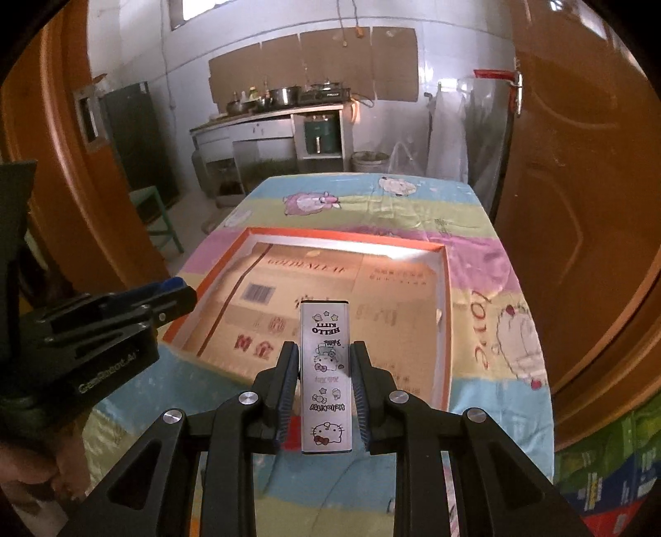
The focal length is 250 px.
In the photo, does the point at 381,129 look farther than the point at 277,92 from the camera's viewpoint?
Yes

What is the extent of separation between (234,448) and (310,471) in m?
0.17

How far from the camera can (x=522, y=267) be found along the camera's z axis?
67.7 centimetres

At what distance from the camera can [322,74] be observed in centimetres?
151.6

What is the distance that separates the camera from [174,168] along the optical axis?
92.11 inches

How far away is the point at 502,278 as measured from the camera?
30.3 centimetres

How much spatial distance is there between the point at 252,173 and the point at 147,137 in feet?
4.47

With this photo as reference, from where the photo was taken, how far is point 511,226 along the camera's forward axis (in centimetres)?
78.8

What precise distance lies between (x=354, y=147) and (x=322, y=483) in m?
2.15

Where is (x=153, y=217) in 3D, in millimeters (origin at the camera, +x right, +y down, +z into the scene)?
(-1755, -663, 2104)

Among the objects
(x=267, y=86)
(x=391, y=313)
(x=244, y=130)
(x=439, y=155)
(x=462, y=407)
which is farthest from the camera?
(x=267, y=86)

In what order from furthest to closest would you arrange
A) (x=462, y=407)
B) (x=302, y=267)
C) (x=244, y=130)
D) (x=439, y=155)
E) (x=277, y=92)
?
(x=244, y=130) > (x=277, y=92) > (x=439, y=155) > (x=302, y=267) > (x=462, y=407)

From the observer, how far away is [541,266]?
1.806 ft

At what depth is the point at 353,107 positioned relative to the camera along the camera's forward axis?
165.4cm

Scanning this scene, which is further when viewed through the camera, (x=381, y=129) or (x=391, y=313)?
(x=381, y=129)

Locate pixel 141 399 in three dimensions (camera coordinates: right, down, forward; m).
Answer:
(-0.216, 0.137, 0.219)

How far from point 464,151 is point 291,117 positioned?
1.08m

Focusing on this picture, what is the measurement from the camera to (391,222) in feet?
1.38

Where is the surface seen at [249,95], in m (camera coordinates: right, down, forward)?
(-0.655, -1.610, 1.680)

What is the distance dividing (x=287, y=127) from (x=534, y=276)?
1.61m

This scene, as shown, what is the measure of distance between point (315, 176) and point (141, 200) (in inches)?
48.77

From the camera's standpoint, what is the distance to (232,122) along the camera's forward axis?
1450mm
